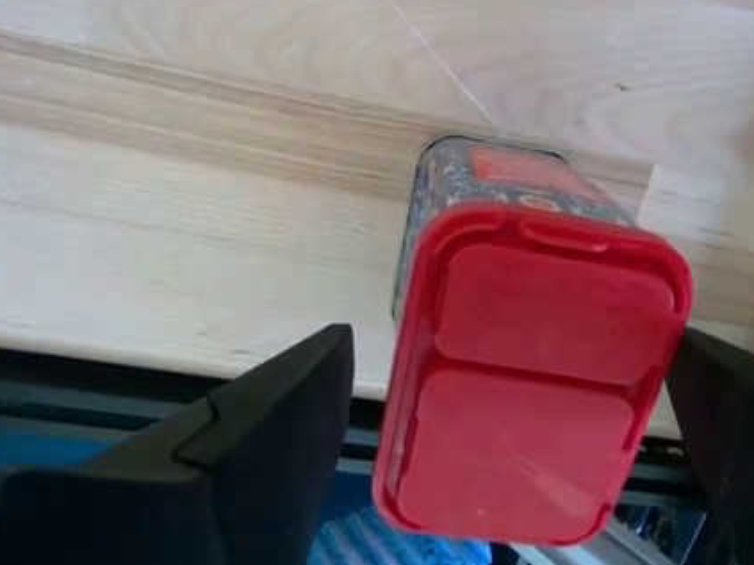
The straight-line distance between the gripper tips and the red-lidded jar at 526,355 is 1.2 centimeters.
